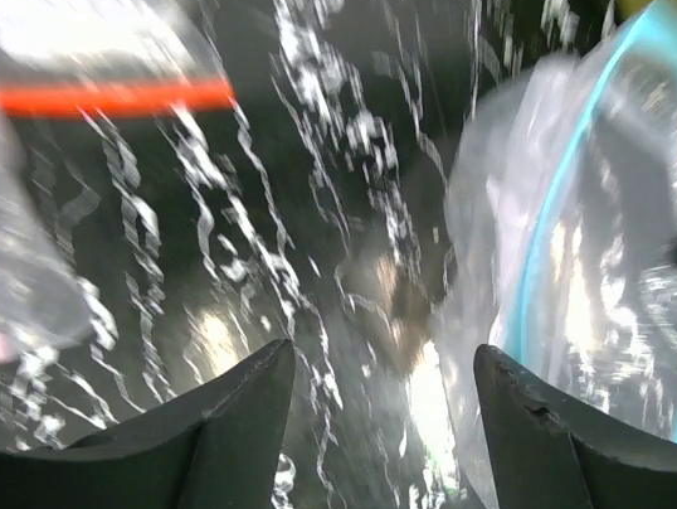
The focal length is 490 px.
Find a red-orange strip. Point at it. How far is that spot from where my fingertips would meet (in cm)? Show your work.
Where the fingertips would meet: pixel (384, 352), depth: about 14.9 cm
Red-orange strip: pixel (139, 100), depth: about 36.0 cm
Ahead = object depth - fingertip depth = 36.0 - 14.9 = 21.1 cm
Right of the fingertips: about -18.4 cm
Down from the fingertips: about -15.8 cm
Distance = sqrt(ahead^2 + right^2 + down^2) = sqrt(21.1^2 + (-18.4)^2 + (-15.8)^2) = 32.1 cm
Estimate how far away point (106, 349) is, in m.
0.375
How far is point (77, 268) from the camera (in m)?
0.367
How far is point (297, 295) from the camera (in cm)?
39.3
